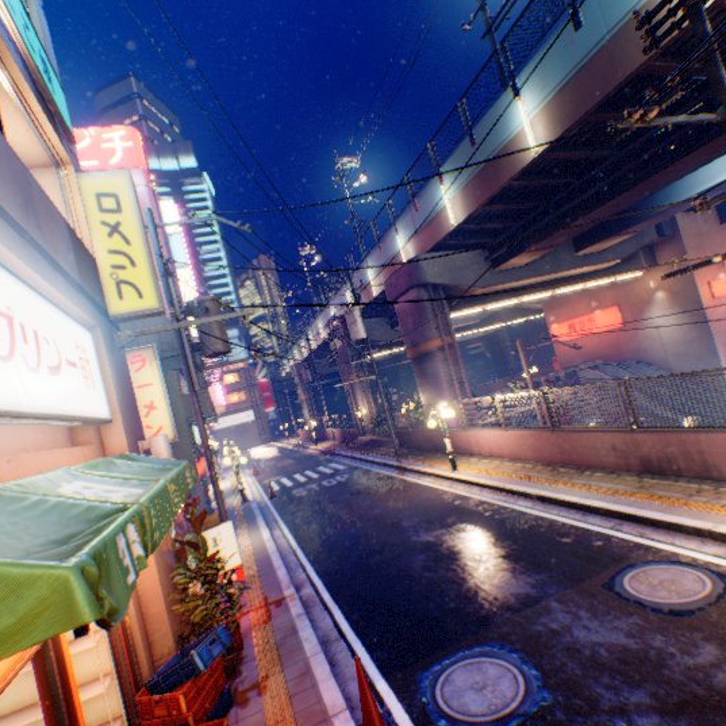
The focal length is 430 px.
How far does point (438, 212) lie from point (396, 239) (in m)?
4.44

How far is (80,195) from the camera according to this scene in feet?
23.2

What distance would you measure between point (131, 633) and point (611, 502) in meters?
8.92

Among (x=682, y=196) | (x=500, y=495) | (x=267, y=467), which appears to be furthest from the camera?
(x=267, y=467)

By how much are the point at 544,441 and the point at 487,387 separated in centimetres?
3158

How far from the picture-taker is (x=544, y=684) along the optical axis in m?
4.90

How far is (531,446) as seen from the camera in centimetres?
1362

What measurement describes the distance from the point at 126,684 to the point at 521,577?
6.00m

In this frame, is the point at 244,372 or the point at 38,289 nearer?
the point at 38,289

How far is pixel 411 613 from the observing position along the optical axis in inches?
279

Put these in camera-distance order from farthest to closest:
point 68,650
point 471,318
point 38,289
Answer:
1. point 471,318
2. point 38,289
3. point 68,650

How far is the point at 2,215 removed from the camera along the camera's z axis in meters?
3.51

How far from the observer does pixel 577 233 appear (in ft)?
63.6

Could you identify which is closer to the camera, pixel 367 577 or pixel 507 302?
pixel 367 577

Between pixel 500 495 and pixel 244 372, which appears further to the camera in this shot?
pixel 244 372

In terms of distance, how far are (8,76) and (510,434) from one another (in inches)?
564

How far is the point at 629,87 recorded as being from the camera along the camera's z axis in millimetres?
11885

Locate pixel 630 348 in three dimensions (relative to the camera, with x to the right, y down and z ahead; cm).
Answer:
(1869, -100, 3090)

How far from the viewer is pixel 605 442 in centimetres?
1100

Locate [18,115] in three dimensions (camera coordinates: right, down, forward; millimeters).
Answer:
(-4726, -3380, 5852)

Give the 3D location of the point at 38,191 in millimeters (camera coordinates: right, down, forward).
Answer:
(-3594, -1894, 4718)

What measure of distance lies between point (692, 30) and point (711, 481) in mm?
7910

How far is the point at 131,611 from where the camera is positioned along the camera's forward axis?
5.37 meters
